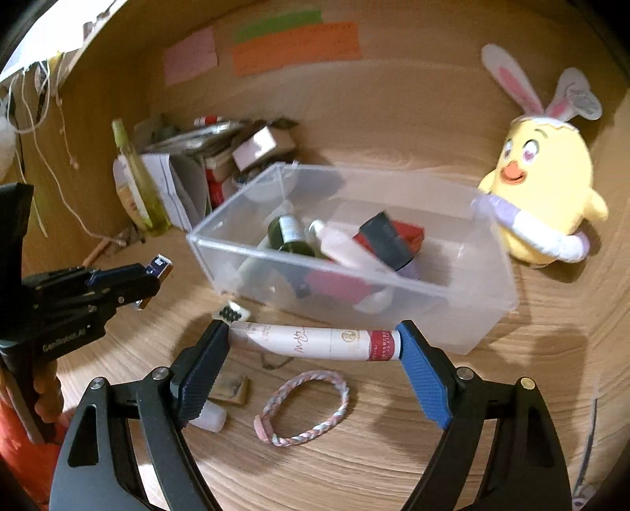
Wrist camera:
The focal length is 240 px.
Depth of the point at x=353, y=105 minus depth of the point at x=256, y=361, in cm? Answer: 10.9
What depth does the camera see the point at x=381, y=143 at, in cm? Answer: 32.2
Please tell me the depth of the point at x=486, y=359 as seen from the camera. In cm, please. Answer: 15.1
